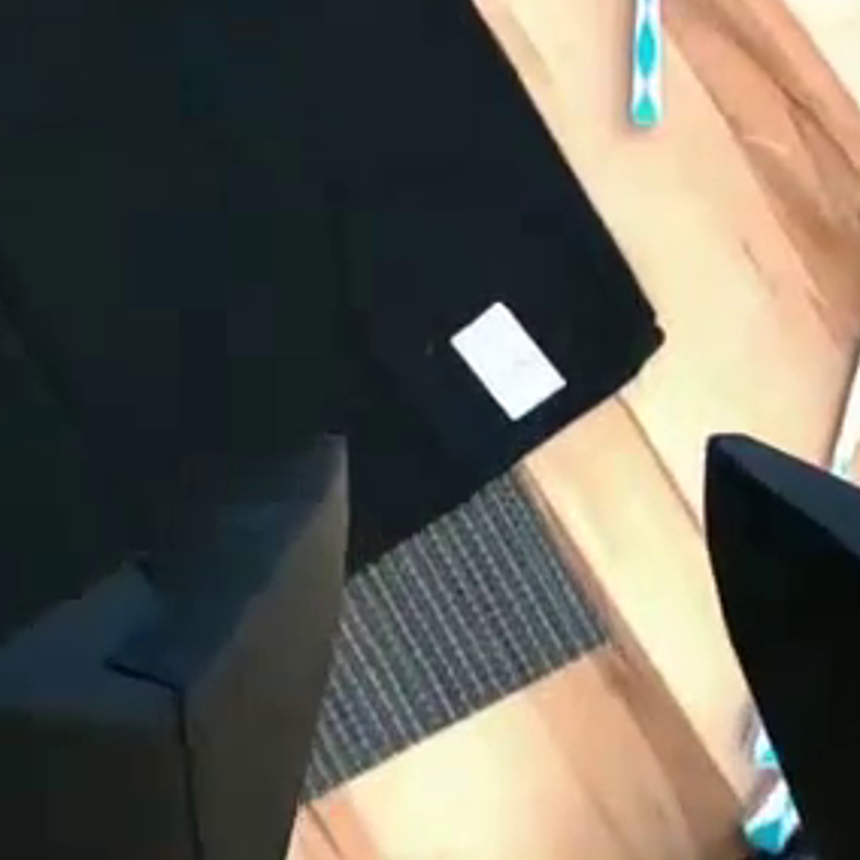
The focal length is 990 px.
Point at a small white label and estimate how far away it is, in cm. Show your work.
Position in the image: (507, 361)
Endpoints: (476, 321), (541, 405)
Size in pixels = √((541 - 476)² + (405 - 321)²) = 106 px
True size ≈ 4.2 cm
Distance = focal length · true size / size in pixels = 990 · 4.2 / 106 = 39.2 cm
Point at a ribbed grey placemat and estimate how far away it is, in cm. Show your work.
Position in the image: (464, 613)
Endpoints: (374, 563), (459, 717)
Size in pixels = √((459 - 374)² + (717 - 563)²) = 176 px
True size ≈ 6.9 cm
Distance = focal length · true size / size in pixels = 990 · 6.9 / 176 = 38.8 cm
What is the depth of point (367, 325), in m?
0.395
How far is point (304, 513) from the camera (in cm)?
8.4
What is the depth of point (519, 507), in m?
0.390
